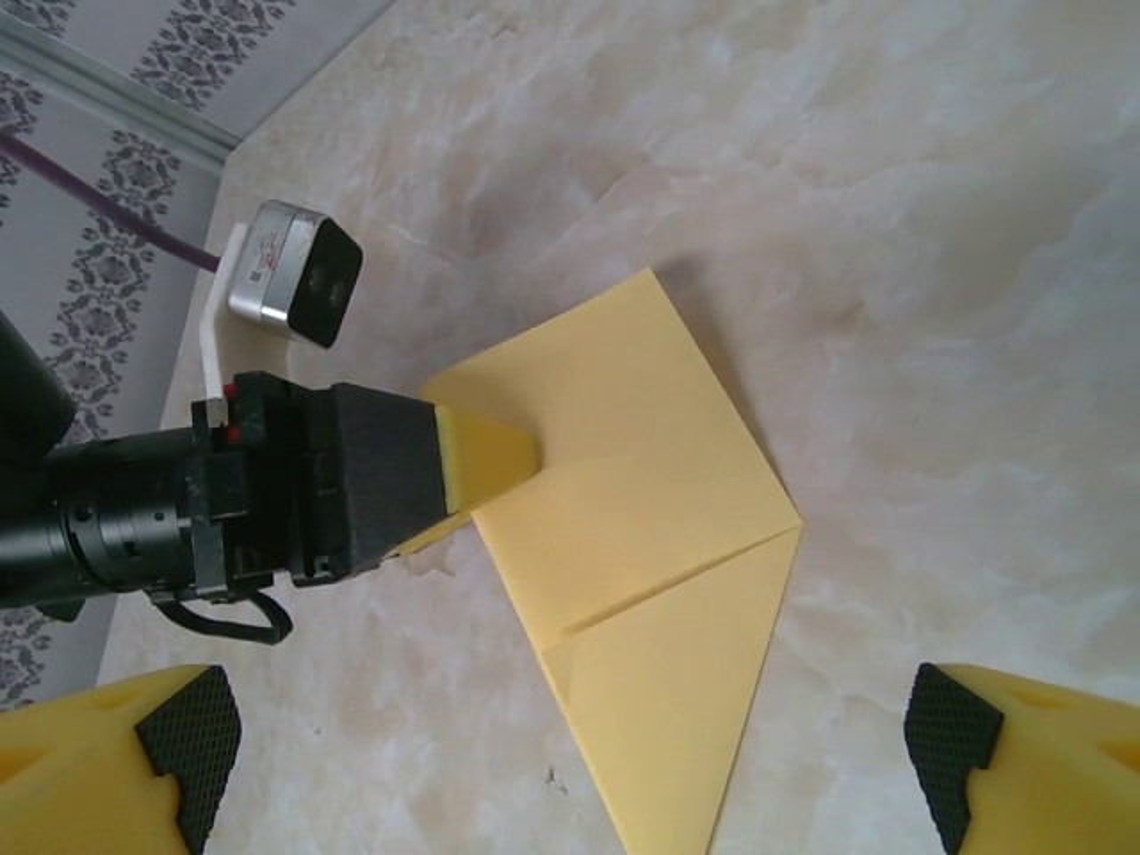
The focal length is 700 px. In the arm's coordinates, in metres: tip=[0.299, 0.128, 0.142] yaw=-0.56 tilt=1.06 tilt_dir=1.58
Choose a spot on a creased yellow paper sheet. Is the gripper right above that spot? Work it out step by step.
Creased yellow paper sheet: at (643, 553)
Going straight down, the gripper lands at: (923, 701)
Error right in the picture ≈ -0.073 m
Error up in the picture ≈ 0.047 m
Picture right, in the arm's axes = (cos(yaw), sin(yaw)) = (cos(-0.56), sin(-0.56)) = (0.847, -0.531)
Picture up, in the arm's axes = (-sin(yaw), cos(yaw)) = (0.531, 0.847)
Move = error right × picture right + error up × picture up = -0.073 × (0.847, -0.531) + 0.047 × (0.531, 0.847) = (-0.037, 0.079) m
Goal = tip + move = (0.299, 0.128) + (-0.037, 0.079) = (0.262, 0.207) m
Distance to move = √((-0.037)² + 0.079²) = 0.087 m
Lined up (within 0.02 m)? 0.087 ≥ 0.02, so no
